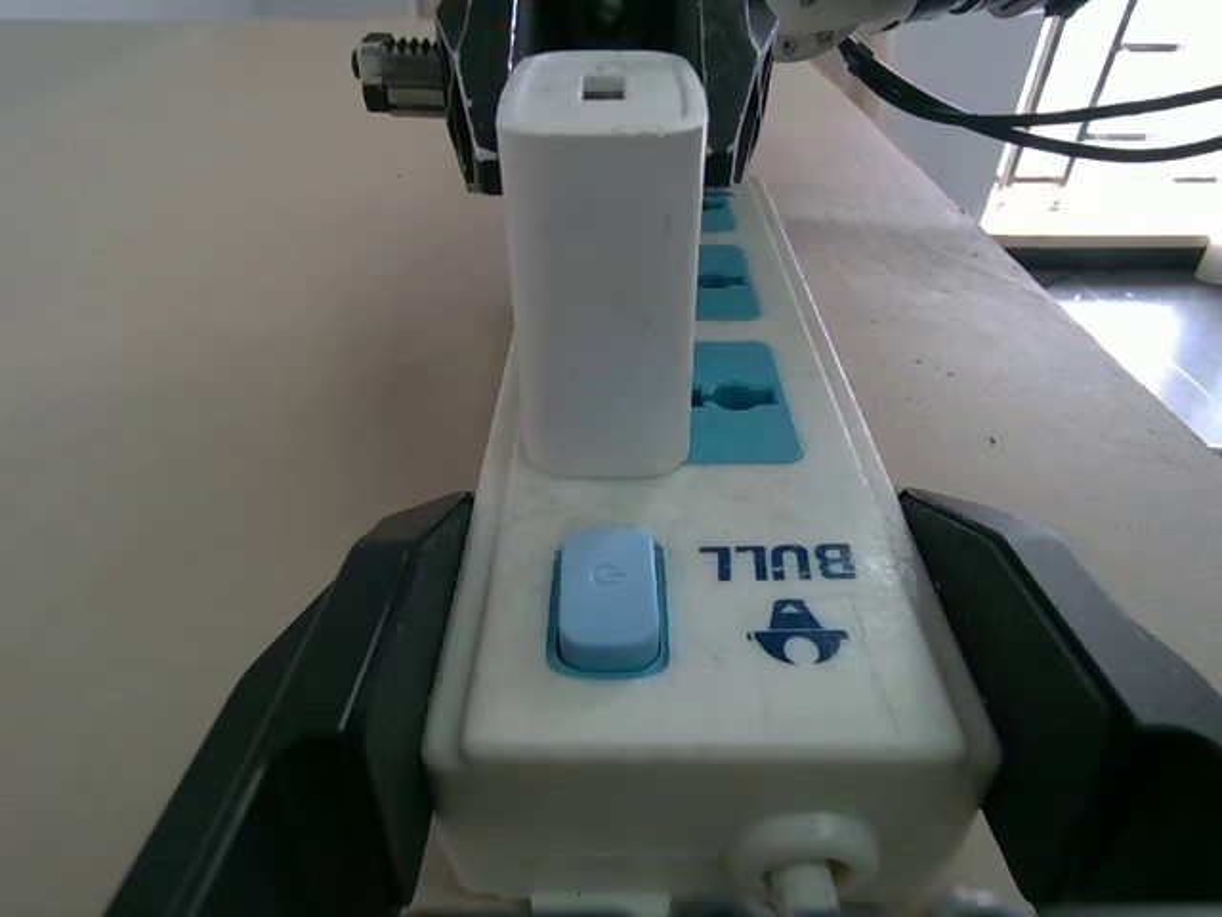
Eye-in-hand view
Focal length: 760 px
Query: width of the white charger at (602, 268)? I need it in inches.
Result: Just about 0.8 in.
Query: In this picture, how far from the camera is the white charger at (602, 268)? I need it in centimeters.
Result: Estimated at 8.4 cm.
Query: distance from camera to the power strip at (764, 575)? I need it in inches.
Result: Roughly 3.5 in from the viewpoint.
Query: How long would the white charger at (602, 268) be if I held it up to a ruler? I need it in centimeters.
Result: I'd say 5.5 cm.
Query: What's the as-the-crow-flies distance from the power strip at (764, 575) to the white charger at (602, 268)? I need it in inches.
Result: Roughly 1.6 in in a straight line.
